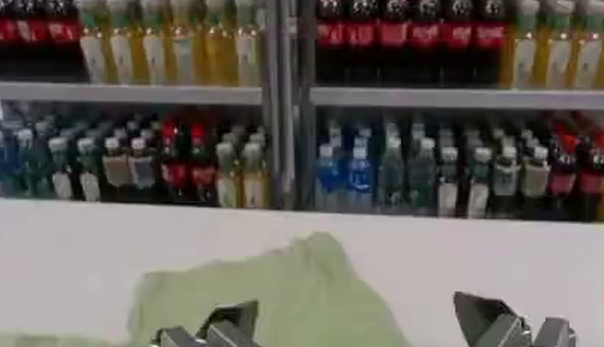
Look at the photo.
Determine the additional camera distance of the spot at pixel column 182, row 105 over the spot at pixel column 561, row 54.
Approximately 0.37 m
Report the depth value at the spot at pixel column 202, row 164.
Approximately 1.27 m
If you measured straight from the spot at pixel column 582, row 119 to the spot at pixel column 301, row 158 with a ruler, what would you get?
Approximately 0.74 m
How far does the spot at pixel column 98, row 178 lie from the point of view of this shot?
Approximately 1.33 m
